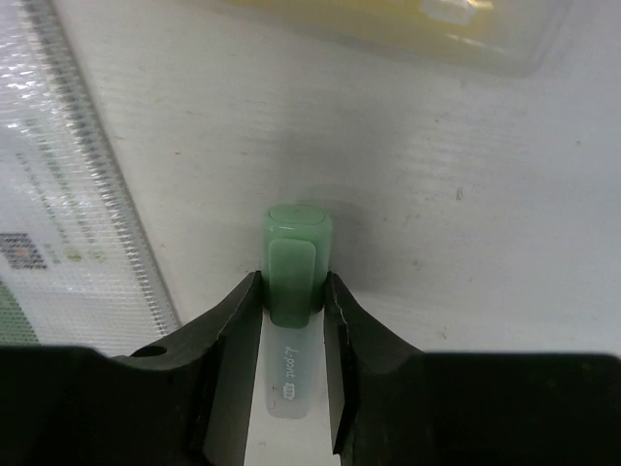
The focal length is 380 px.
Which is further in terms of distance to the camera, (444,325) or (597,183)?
(444,325)

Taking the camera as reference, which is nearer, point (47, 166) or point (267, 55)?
point (267, 55)

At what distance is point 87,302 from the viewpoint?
177mm

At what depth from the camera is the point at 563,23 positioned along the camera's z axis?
97 mm

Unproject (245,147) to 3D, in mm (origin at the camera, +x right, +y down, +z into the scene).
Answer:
(-22, -31, 127)

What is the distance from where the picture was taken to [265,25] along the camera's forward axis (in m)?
0.107

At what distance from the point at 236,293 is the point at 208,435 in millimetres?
54

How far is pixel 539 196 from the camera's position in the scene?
12.2 cm

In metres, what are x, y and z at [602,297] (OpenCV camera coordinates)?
(0.108, 0.022, 0.139)

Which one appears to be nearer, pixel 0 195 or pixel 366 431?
pixel 366 431

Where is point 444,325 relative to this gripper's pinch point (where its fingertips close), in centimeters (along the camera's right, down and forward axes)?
(6.2, 1.9, 0.7)

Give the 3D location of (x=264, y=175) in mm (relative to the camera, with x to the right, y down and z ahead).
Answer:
(-16, -22, 131)

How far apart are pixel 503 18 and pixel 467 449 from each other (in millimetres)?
108

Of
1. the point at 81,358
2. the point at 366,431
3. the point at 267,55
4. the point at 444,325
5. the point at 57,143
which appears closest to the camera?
the point at 81,358

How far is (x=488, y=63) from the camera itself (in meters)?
0.104

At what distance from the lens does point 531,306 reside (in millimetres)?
145

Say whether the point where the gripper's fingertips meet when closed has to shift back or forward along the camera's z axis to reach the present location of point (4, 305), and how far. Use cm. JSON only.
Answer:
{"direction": "forward", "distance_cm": 3.8}

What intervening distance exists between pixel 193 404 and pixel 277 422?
0.175 meters

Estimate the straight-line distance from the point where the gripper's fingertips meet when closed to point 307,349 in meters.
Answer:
0.028

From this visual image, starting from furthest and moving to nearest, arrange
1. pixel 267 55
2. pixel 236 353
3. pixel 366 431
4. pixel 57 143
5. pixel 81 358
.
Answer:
pixel 57 143 > pixel 267 55 > pixel 236 353 > pixel 366 431 > pixel 81 358

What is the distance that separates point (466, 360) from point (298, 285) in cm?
9.8

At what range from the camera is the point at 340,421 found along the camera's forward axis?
6.9 cm

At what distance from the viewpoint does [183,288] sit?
0.544 ft

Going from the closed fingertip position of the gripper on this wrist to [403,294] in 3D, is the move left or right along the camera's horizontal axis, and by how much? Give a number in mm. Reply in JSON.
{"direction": "right", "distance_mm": 43}

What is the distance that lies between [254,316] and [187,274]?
6.0 centimetres

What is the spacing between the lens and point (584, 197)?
0.392 ft

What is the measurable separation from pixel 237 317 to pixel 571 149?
10.9cm
